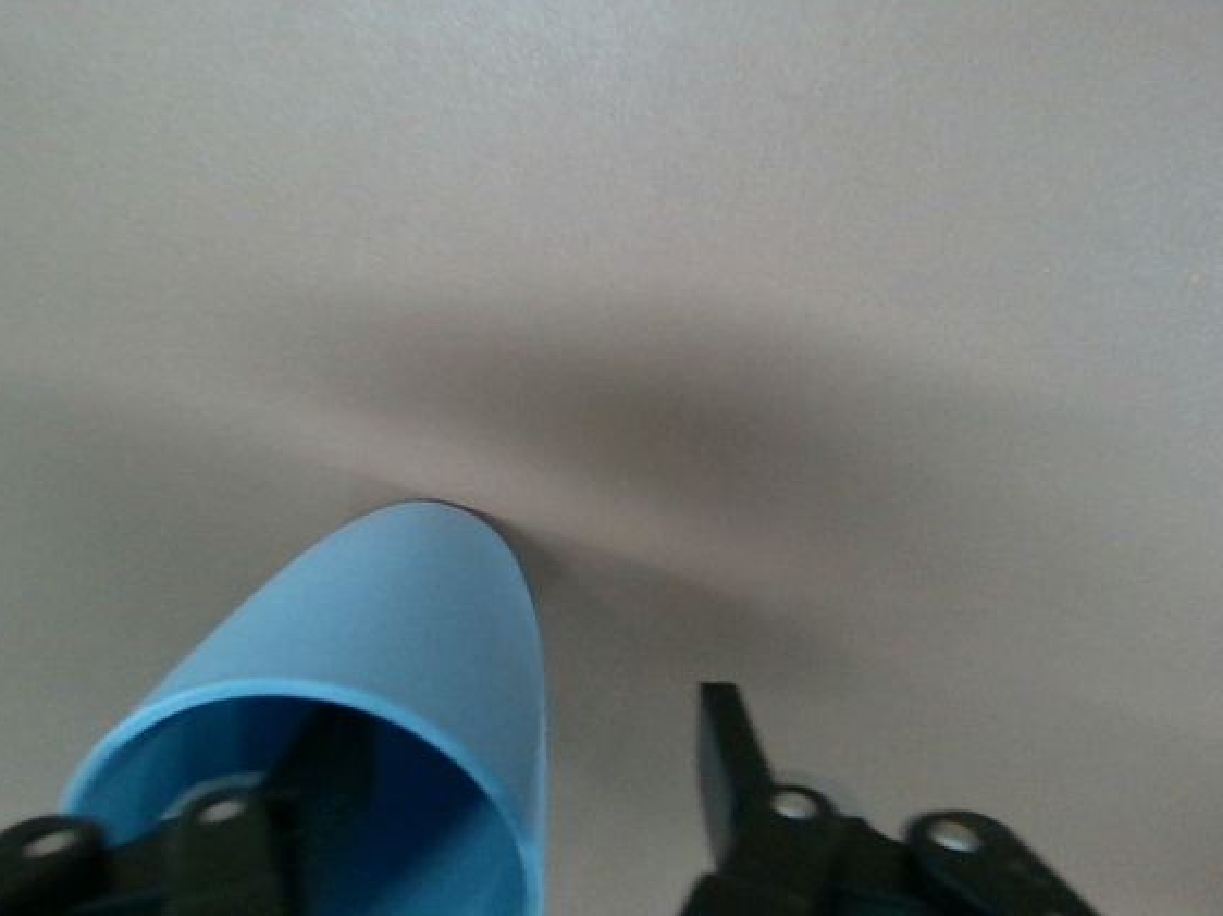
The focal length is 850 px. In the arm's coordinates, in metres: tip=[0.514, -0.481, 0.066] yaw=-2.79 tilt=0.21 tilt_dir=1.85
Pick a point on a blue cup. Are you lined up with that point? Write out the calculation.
Blue cup: at (401, 621)
Where the gripper would land: (532, 722)
Gap right in the picture ≈ -0.022 m
Gap up in the picture ≈ 0.028 m
Picture right, in the arm's axes = (cos(yaw), sin(yaw)) = (cos(-2.79), sin(-2.79)) = (-0.939, -0.344)
Picture up, in the arm's axes = (-sin(yaw), cos(yaw)) = (0.344, -0.939)
Move = gap right * picture right + gap up * picture up = -0.022 * (-0.939, -0.344) + 0.028 * (0.344, -0.939) = (0.030, -0.019) m
Target = tip + move = (0.514, -0.481) + (0.030, -0.019) = (0.544, -0.500) m
Length of the move = sqrt(0.030^2 + (-0.019)^2) = 0.036 m
Lined up (within 0.02 m)? 0.036 >= 0.02, so no
